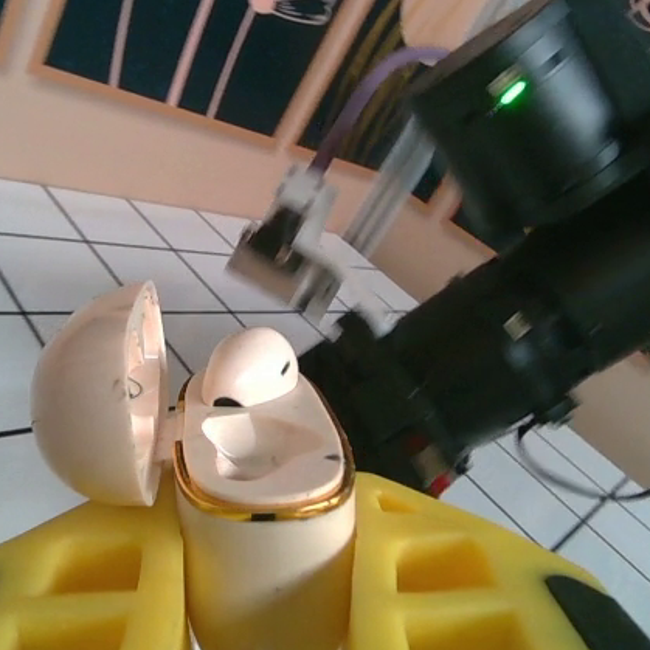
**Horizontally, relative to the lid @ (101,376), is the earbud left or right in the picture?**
right

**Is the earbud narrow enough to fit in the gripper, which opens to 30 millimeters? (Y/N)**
Y

